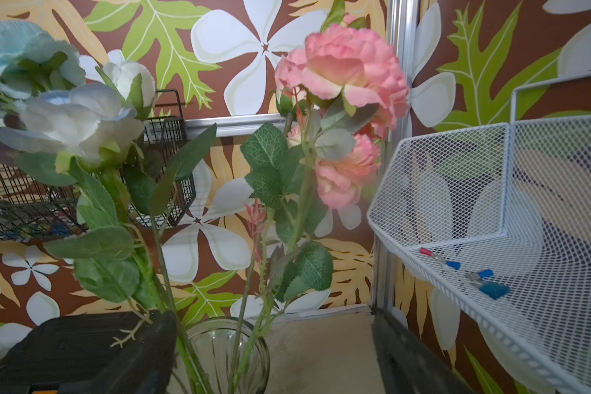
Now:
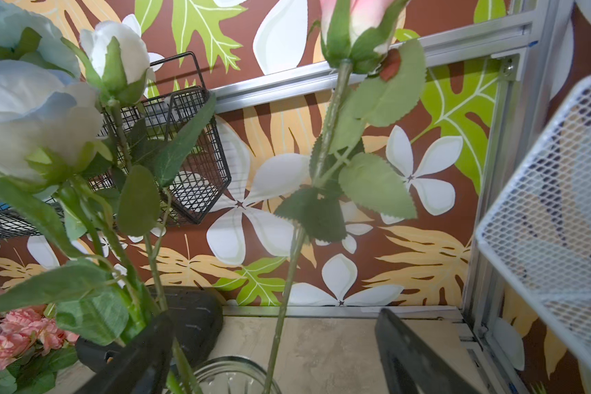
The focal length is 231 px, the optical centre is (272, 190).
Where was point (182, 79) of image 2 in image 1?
[159, 108]
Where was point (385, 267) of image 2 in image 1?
hidden
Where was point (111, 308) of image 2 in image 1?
[124, 275]
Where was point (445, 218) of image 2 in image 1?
[356, 232]
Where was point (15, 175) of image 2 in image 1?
[84, 158]
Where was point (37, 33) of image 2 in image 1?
[66, 57]
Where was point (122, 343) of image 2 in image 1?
[131, 303]
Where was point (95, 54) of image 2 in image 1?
[120, 82]
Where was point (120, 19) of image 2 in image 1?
[106, 51]
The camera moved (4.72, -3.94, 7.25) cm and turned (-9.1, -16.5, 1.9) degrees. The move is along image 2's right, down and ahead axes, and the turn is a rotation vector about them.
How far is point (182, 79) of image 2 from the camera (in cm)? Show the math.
In image 1: (159, 108)
Lens distortion: small, but non-square pixels can throw off triangulation
Estimated depth ≈ 33.5 cm
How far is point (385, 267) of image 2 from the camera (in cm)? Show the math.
In image 1: hidden, so can't triangulate
Estimated depth ≈ 40.9 cm
